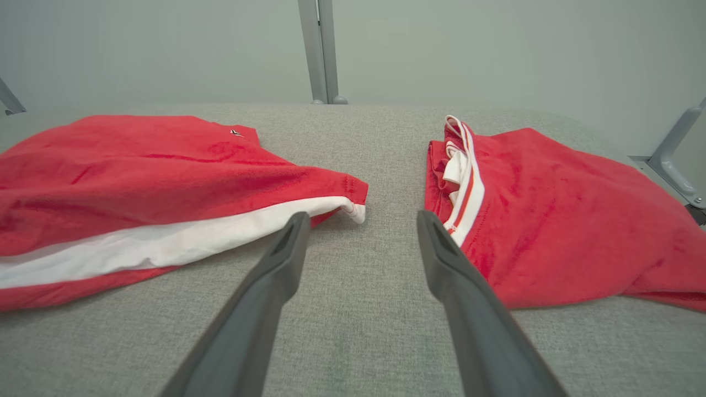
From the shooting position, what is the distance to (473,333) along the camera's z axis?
6.5cm

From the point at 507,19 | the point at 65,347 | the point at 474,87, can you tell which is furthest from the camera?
the point at 474,87

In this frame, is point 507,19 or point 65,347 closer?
point 65,347

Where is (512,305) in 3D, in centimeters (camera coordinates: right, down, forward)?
(9.1, 6.2, 15.2)

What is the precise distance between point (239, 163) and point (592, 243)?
0.23m

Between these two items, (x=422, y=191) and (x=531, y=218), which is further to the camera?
(x=422, y=191)

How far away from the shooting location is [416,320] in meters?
0.16

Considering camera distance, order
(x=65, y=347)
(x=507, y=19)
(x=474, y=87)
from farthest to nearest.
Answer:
(x=474, y=87) → (x=507, y=19) → (x=65, y=347)

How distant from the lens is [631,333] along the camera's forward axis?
0.15 meters

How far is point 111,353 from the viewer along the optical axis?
15.4cm

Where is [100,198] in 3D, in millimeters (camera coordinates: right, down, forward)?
(-156, 2, 165)

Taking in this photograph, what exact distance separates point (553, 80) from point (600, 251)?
63.9 cm

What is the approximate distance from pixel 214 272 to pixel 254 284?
0.14m

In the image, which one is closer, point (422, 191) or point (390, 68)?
point (422, 191)

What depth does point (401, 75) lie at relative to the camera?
652 millimetres

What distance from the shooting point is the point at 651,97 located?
2.017ft

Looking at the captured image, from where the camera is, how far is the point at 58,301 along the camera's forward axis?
0.16 meters

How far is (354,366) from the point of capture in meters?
0.14

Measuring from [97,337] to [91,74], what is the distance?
884 mm

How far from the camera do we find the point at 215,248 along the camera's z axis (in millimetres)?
180

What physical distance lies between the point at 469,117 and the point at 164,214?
1.110ft

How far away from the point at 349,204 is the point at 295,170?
0.04 metres

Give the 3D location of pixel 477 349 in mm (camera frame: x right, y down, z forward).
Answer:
(29, 35, 62)
